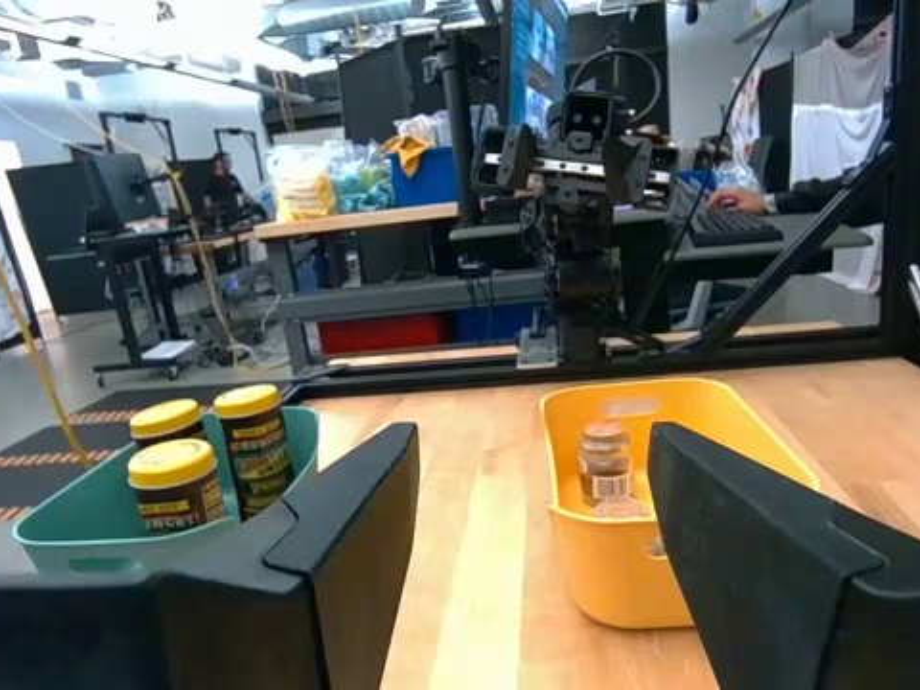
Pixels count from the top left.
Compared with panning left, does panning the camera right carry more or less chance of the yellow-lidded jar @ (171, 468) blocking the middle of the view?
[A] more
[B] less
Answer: B
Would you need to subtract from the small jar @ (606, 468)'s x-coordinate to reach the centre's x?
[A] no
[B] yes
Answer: B
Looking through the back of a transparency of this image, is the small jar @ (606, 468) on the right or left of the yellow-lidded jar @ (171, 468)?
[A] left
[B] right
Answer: A
